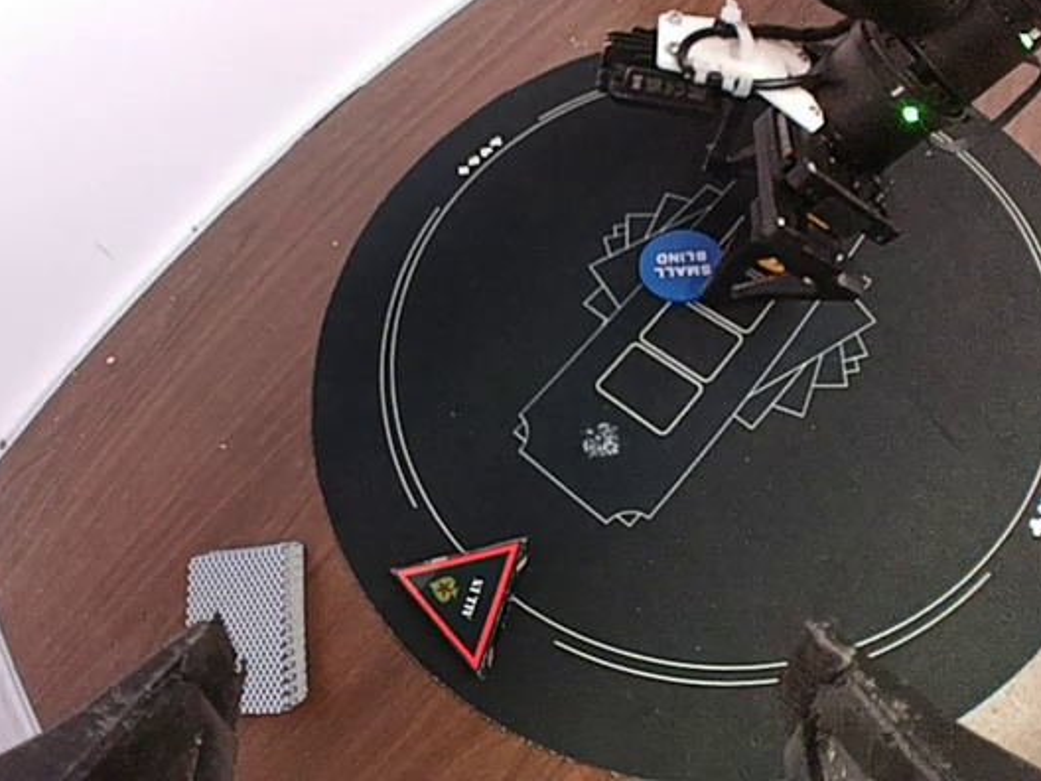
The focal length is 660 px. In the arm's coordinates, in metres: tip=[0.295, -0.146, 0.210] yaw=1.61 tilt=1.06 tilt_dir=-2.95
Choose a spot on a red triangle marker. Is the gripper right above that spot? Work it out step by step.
Red triangle marker: at (460, 592)
Spot straight below the gripper: (633, 708)
Error right in the image ≈ -0.075 m
Error up in the image ≈ 0.056 m
Image right, in the arm's axes = (cos(yaw), sin(yaw)) = (cos(1.61), sin(1.61)) = (-0.039, 0.999)
Image up, in the arm's axes = (-sin(yaw), cos(yaw)) = (-0.999, -0.039)
Move = error right * image right + error up * image up = -0.075 * (-0.039, 0.999) + 0.056 * (-0.999, -0.039) = (-0.053, -0.077) m
Target = tip + move = (0.295, -0.146) + (-0.053, -0.077) = (0.242, -0.223) m
Length of the move = sqrt((-0.053)^2 + (-0.077)^2) = 0.093 m
Lined up (within 0.02 m)? 0.093 >= 0.02, so no
